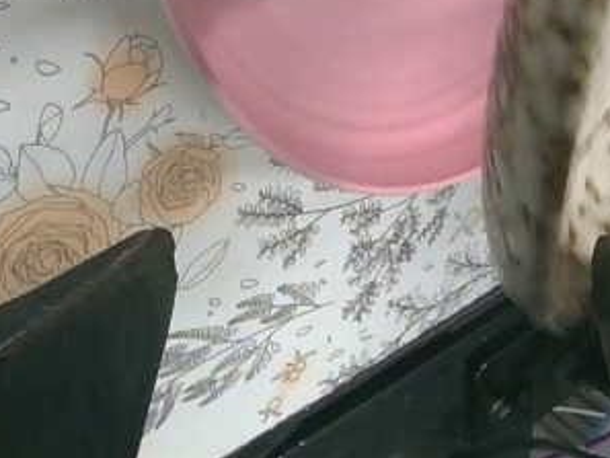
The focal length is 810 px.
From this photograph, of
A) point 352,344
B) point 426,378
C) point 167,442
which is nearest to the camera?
point 167,442

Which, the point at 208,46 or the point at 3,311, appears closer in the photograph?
the point at 3,311

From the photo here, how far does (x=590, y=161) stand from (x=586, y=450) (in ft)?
1.272

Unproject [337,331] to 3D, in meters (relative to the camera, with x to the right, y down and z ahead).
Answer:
(0.013, 0.039, 0.312)

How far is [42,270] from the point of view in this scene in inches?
9.02

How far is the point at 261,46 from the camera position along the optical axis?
0.218 metres

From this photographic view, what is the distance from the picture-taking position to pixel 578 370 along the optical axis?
1.394 feet

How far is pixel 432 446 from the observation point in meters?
0.387

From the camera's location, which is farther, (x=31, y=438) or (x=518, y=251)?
(x=518, y=251)

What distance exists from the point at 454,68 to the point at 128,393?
0.569ft

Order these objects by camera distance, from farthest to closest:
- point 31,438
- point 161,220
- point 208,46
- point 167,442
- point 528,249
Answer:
point 167,442 > point 161,220 > point 208,46 > point 528,249 > point 31,438

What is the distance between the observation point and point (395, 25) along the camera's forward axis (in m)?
0.244

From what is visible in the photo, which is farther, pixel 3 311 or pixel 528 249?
pixel 528 249

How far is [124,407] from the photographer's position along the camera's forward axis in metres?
0.128

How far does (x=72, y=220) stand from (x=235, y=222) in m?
0.053

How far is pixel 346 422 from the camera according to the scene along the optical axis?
0.339 m

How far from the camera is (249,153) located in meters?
0.252

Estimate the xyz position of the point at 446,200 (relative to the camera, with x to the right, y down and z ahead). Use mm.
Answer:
(56, -11, 317)

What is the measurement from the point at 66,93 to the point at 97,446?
118mm

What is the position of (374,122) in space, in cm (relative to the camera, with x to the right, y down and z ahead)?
(2.2, -3.4, 25.2)

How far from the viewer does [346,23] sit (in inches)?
9.20

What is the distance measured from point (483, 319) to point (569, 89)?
0.898 feet

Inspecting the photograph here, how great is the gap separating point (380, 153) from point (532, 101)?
5.58 inches
